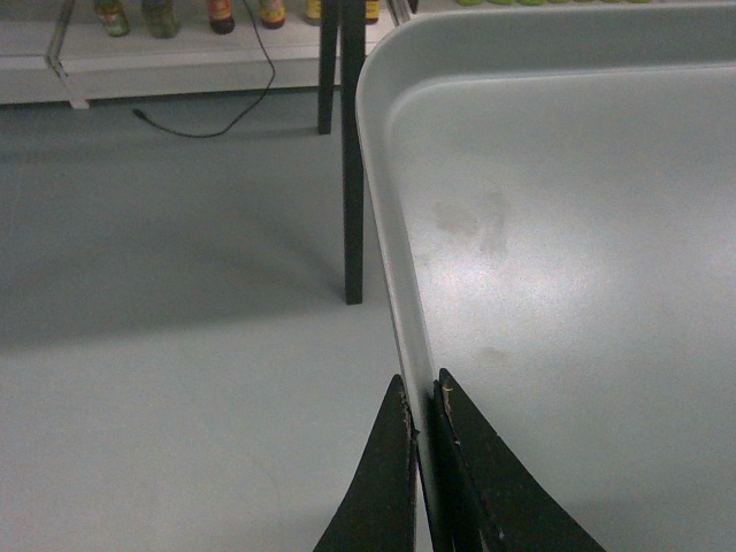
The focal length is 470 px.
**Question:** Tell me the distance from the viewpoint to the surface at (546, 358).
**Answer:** 10.7 centimetres

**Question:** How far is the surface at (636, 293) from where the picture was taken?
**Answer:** 11.6 centimetres

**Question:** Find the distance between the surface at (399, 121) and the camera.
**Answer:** 13.3 centimetres

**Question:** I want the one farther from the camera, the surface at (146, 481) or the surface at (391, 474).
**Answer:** The surface at (146, 481)

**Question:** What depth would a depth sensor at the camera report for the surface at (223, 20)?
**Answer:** 124.4 centimetres

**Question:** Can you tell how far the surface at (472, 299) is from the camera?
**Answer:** 11.1 centimetres

